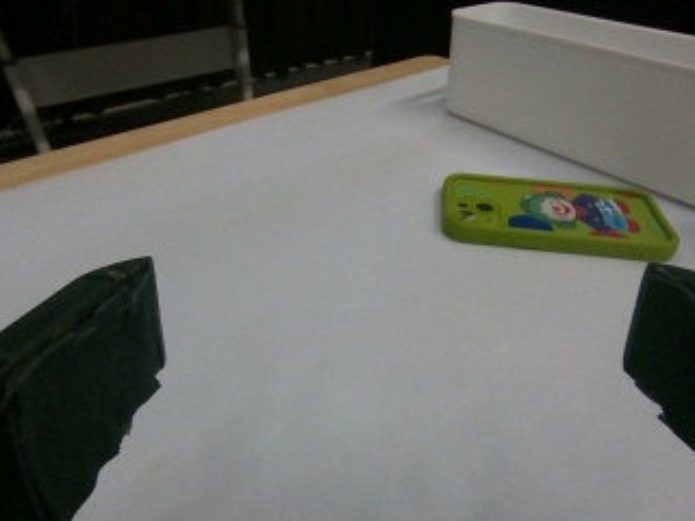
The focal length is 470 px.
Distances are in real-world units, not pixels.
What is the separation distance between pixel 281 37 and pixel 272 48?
6.9 cm

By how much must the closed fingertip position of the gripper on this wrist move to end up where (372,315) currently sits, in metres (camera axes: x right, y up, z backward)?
(0.004, -0.023, -0.144)

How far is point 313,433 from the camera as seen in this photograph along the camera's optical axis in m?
0.202

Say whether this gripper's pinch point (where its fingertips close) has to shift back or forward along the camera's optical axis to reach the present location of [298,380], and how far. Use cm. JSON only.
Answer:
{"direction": "forward", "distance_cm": 11.0}

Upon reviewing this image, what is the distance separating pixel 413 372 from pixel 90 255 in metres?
0.212

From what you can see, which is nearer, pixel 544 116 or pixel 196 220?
pixel 196 220

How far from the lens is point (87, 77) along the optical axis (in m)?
1.516

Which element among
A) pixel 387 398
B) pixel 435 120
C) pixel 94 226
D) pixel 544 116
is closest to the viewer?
pixel 387 398

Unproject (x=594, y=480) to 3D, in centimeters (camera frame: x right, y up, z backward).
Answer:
(9.9, -8.9, -18.8)

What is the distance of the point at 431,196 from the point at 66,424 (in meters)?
0.321

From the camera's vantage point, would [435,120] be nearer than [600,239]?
No

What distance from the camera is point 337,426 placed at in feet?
0.672

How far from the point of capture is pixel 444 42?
4.501 feet

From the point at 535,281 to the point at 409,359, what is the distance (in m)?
0.103

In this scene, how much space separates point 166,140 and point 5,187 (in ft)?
0.471

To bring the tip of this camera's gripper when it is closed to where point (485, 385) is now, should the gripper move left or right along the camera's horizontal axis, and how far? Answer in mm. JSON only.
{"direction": "right", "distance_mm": 55}

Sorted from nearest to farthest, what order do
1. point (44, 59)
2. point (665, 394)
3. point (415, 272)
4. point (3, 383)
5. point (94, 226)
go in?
point (3, 383), point (665, 394), point (415, 272), point (94, 226), point (44, 59)

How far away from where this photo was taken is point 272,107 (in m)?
0.542

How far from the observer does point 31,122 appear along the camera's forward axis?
1.446 metres

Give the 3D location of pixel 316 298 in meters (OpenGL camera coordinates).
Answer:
(-0.018, -0.022, -0.268)

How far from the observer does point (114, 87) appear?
1589 millimetres

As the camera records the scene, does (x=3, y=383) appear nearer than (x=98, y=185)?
Yes

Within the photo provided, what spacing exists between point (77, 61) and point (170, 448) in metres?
1.647

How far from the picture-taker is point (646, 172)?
36.2 cm

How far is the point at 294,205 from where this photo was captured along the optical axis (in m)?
0.345

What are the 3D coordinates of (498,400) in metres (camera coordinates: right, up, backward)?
(0.070, -0.065, -0.217)

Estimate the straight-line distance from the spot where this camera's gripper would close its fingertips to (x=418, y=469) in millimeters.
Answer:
111
